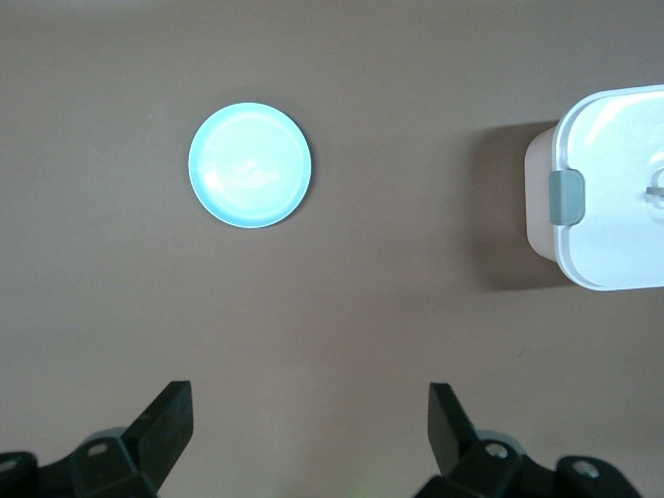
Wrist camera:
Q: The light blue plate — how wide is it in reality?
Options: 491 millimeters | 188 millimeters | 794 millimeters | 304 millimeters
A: 188 millimeters
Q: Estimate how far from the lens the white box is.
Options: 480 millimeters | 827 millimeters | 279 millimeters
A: 480 millimeters
